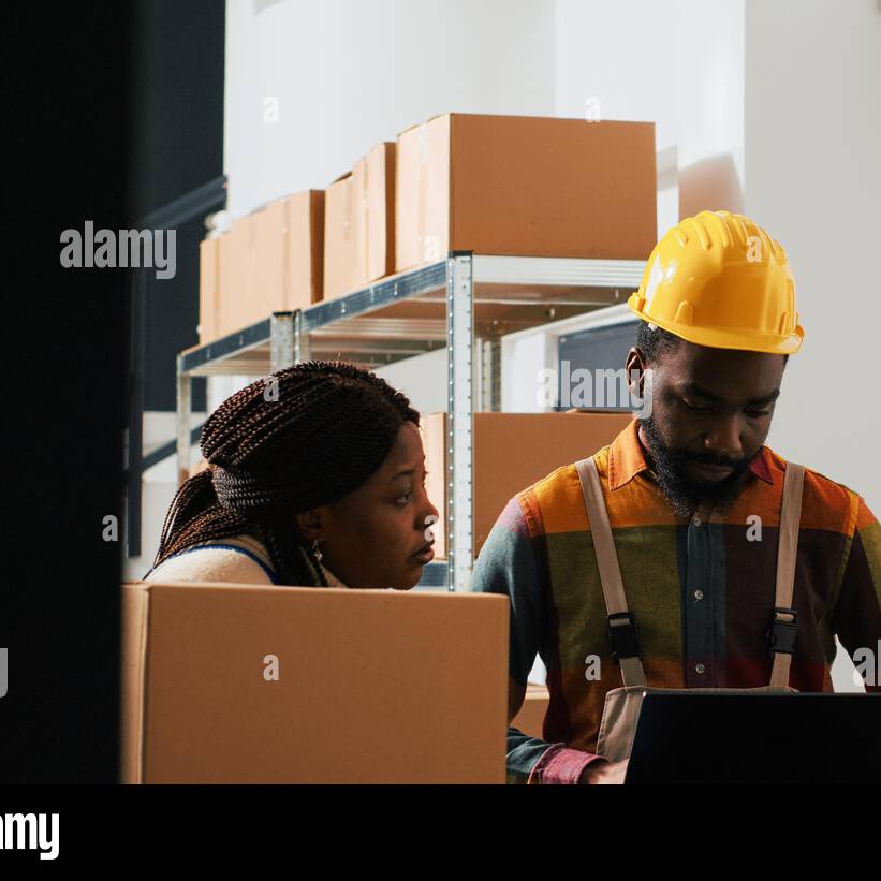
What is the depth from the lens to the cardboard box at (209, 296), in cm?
525.4
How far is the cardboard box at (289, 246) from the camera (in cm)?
438.7
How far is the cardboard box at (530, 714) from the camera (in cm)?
309.6
